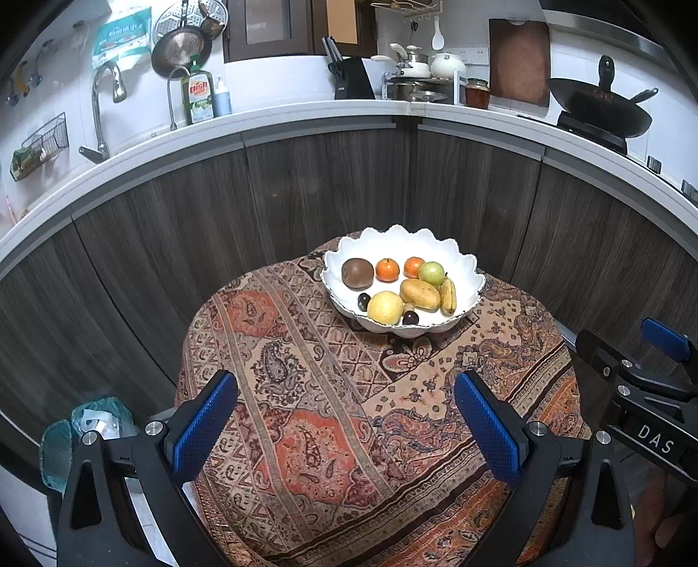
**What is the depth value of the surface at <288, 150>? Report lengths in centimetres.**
Estimated at 50.9 centimetres.

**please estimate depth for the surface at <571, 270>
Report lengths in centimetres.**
I'd say 40.2 centimetres.

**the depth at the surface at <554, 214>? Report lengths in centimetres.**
Estimated at 39.6 centimetres.

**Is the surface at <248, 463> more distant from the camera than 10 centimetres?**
Yes.

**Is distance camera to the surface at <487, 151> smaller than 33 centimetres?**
No.

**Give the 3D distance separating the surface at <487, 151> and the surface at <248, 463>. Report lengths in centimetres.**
Looks like 69.8 centimetres.

